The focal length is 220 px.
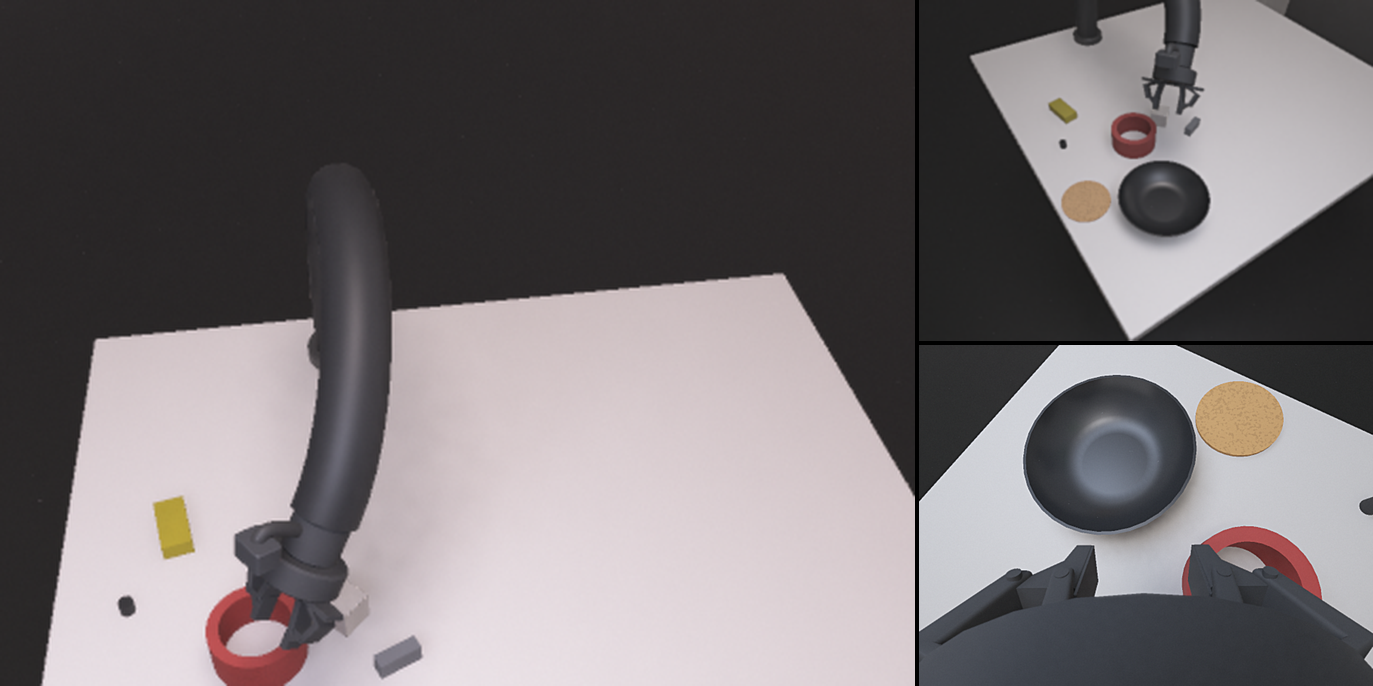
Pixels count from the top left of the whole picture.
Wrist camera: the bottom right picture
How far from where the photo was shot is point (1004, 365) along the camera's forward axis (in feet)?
4.249

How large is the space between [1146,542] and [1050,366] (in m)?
0.277

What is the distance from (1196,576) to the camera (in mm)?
81

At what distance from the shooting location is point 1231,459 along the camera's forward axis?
248 mm

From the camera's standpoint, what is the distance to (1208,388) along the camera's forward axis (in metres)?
0.272

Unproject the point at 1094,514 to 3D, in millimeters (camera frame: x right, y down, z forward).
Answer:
(-55, -1, 232)

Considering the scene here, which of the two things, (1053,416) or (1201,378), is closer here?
(1053,416)

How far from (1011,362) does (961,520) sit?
1.499 meters

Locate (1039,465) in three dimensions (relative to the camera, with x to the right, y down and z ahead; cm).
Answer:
(-11.6, -5.5, 23.8)

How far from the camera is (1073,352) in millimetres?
303

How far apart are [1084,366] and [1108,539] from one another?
0.784 ft

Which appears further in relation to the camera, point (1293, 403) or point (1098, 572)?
point (1293, 403)

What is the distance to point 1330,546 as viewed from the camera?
0.218 metres

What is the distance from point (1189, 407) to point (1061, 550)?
0.226 m

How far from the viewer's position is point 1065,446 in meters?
0.258

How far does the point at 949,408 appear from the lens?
1253mm
